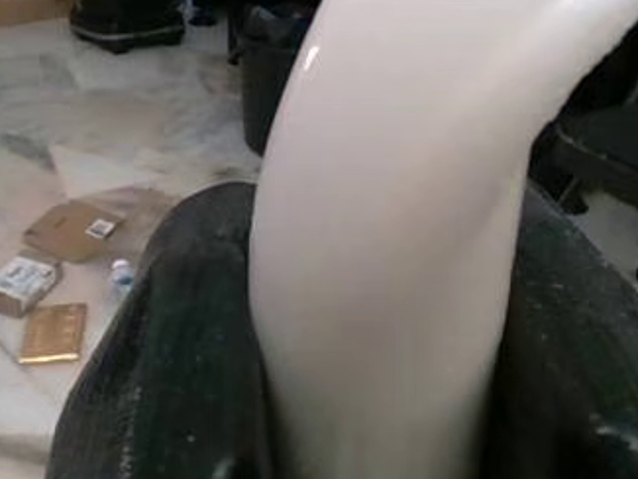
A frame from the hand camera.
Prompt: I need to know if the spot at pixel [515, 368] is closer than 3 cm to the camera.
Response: no

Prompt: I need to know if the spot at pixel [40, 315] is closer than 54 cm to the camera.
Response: no

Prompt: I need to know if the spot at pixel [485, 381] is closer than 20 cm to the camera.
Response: yes

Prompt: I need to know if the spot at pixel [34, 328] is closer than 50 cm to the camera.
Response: no

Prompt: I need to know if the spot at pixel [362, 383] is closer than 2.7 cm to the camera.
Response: no

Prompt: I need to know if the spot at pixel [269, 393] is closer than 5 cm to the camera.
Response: no

